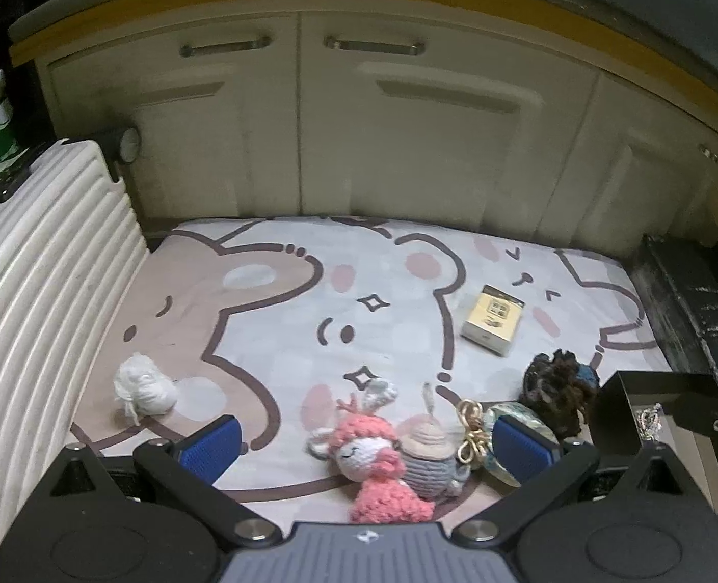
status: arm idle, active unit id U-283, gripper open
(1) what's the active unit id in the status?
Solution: the active unit id is U-283.
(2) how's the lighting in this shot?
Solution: a bit dim
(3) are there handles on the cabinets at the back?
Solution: yes, the cabinets at the back have metal handles.
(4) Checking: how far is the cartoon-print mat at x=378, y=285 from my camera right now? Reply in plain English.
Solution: It's about 439mm away.
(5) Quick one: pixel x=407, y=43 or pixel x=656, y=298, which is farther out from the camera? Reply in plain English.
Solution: It would be pixel x=656, y=298.
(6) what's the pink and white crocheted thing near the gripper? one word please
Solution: toy
